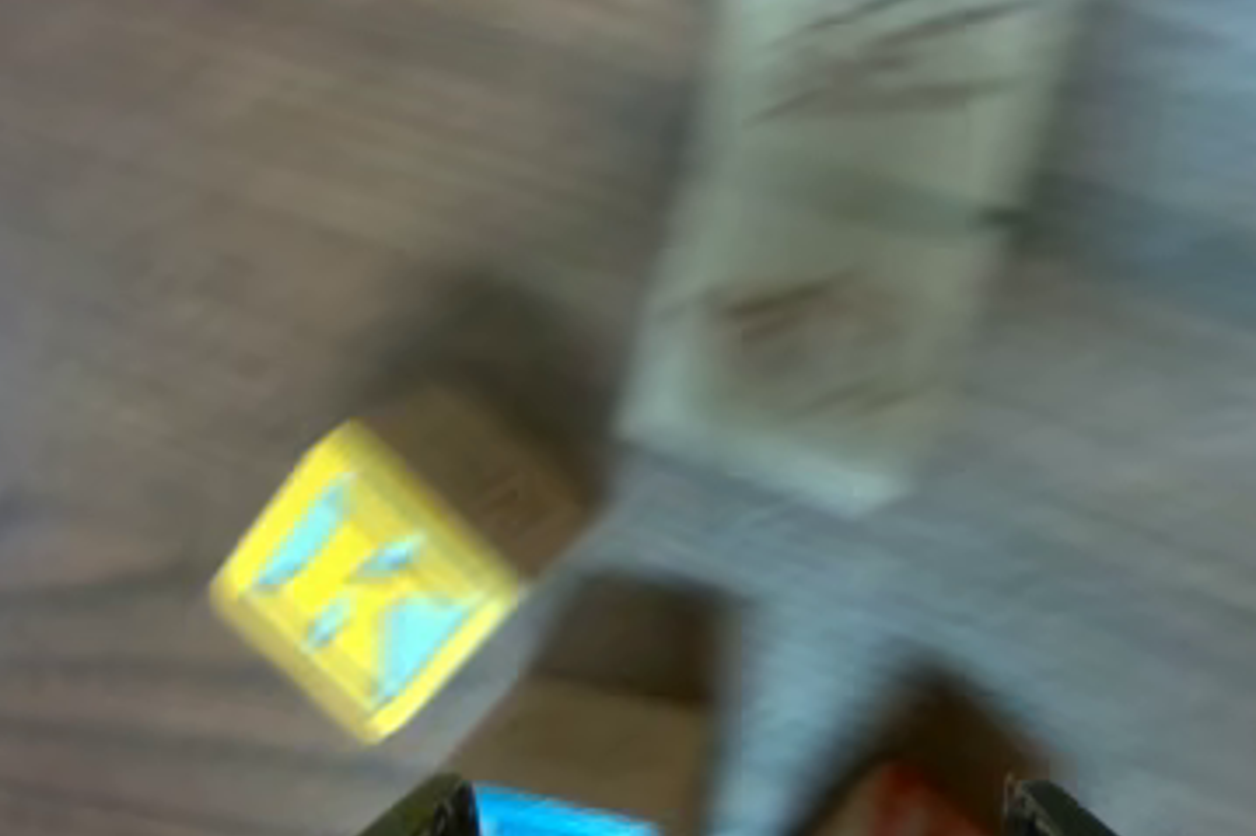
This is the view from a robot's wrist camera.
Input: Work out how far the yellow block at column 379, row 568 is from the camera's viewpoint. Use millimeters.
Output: ~135 millimeters
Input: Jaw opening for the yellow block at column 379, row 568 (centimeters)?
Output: ~4.0 centimeters
